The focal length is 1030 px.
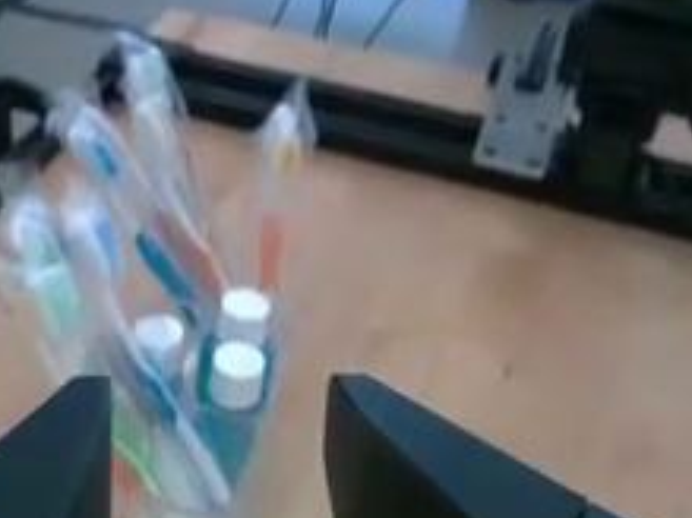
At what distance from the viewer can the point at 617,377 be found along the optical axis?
623 mm

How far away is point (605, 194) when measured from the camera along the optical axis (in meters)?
0.747

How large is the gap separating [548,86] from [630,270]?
0.667 ft

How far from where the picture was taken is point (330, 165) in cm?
75.6

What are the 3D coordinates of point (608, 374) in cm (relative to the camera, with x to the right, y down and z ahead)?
(14.2, 6.5, 62.4)

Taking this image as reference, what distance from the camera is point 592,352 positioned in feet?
2.091

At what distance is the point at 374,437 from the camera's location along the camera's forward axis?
92 mm

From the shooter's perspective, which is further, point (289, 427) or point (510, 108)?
point (510, 108)

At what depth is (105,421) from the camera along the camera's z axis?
0.096 meters

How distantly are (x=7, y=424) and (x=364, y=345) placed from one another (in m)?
0.209

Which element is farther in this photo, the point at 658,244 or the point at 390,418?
the point at 658,244

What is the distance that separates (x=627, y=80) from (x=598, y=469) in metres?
0.268

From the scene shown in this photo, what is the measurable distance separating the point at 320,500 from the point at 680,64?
0.365 metres

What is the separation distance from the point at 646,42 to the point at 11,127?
1.422 ft

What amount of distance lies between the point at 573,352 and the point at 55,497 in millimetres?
581

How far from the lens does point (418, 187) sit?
74.9 cm

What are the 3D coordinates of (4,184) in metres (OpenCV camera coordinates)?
(-0.224, -0.049, 0.647)

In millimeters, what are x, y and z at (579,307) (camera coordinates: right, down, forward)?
(136, 29, 669)

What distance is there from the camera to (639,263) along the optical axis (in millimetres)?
716

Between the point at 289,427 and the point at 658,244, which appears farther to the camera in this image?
the point at 658,244

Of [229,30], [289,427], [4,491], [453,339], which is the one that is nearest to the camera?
[4,491]

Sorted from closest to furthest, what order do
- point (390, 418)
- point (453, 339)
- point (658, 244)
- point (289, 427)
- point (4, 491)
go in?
point (4, 491)
point (390, 418)
point (289, 427)
point (453, 339)
point (658, 244)

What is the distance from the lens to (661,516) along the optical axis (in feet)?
1.782
